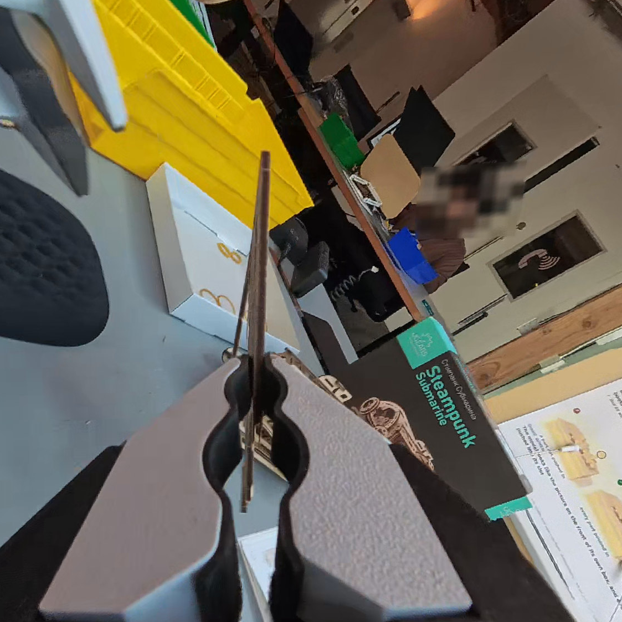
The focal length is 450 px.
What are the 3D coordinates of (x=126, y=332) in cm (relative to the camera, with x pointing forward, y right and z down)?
(33.8, -14.5, 1.7)

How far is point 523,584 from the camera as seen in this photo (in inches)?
2.54

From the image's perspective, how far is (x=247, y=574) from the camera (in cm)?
29.0

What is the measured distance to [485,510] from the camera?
397 millimetres

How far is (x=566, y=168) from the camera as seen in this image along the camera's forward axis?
4763mm

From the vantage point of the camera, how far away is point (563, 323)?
2.683 metres

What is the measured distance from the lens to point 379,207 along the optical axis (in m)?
2.413

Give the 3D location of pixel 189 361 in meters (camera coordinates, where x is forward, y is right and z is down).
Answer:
(0.384, -0.109, 0.046)

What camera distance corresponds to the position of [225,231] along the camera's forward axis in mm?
586

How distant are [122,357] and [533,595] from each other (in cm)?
30.9

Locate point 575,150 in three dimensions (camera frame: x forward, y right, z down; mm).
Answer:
(4750, 2368, -1388)

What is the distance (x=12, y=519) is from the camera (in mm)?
188

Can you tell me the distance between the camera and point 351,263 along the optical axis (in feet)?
7.152
